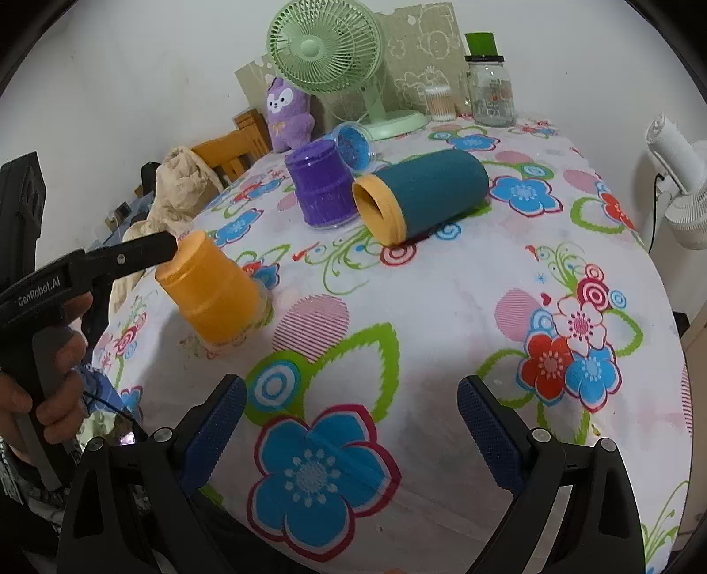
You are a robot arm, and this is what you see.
Estimate how far from the lens pixel (x=546, y=276) is.
15.5cm
Pixel (x=471, y=150) or pixel (x=431, y=281), which one's closer?
pixel (x=431, y=281)
Distance, pixel (x=546, y=276) to pixel (x=483, y=118)?
39.6cm
Can you tell how far pixel (x=483, y=118) is from the camera?
36.7cm
Estimate the camera's range to pixel (x=505, y=278).
16.7cm
What distance separates pixel (x=241, y=447) from the camera?
14.6cm
I want to know how far pixel (x=353, y=341) is from the camera.
17.5cm
